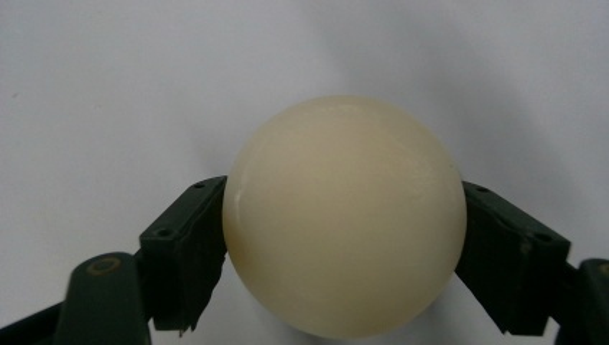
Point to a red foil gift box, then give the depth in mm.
I don't see a red foil gift box.
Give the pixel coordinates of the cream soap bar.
column 345, row 216
